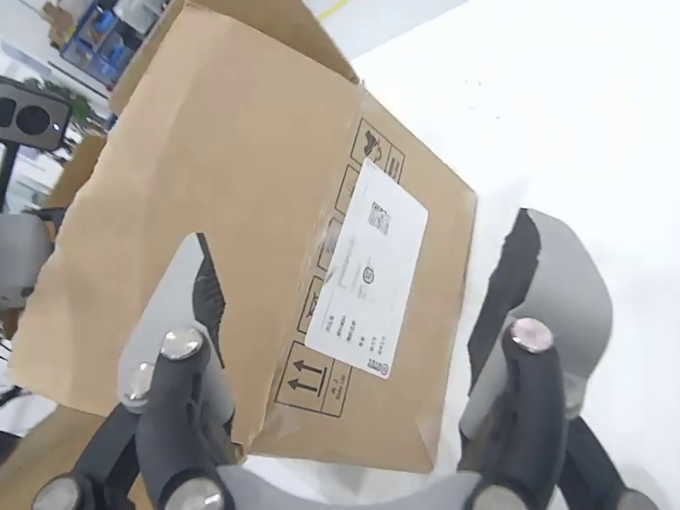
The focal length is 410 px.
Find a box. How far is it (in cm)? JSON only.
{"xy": [247, 131], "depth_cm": 23.8}
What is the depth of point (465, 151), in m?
0.410
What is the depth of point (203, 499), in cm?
5.5
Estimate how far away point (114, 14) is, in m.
5.251
